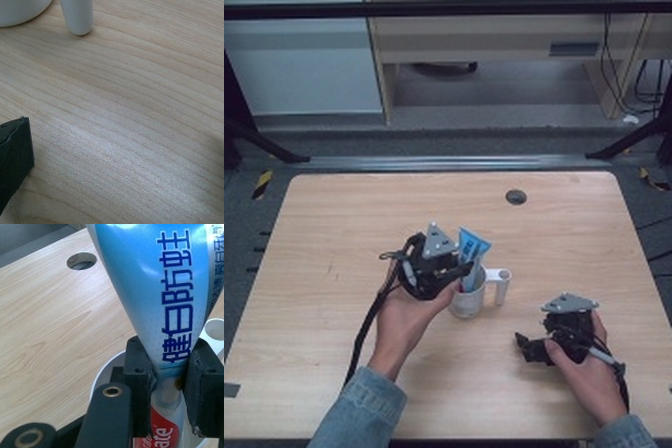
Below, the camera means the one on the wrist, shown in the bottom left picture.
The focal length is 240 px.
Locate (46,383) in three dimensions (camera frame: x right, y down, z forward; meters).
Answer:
(-0.070, 0.051, 0.266)

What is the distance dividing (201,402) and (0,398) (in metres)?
0.24

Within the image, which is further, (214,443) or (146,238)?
(214,443)

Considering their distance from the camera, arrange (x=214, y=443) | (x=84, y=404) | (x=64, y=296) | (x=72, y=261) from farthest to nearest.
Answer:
(x=72, y=261)
(x=64, y=296)
(x=84, y=404)
(x=214, y=443)

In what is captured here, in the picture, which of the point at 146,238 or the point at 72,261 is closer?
the point at 146,238

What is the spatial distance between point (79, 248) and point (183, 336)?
0.39 meters

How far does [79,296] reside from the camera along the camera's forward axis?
0.35 m

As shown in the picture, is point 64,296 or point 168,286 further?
point 64,296

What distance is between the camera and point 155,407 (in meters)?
0.10

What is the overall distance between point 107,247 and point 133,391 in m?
0.05

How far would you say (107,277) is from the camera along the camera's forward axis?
370 mm

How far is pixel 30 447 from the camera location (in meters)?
0.06

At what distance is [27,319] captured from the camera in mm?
330

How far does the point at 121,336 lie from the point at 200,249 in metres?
0.23

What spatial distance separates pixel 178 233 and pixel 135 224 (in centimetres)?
1.2

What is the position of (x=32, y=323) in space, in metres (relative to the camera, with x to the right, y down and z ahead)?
(-0.102, -0.015, 0.324)

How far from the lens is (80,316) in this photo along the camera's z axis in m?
0.32

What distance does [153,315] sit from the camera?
0.245ft

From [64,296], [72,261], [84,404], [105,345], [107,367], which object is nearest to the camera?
[107,367]

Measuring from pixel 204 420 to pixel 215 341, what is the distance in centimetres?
9.0

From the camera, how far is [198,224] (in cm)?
6.4

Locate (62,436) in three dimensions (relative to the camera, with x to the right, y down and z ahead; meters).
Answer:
(-0.014, 0.028, 0.068)

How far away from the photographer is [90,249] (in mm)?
422
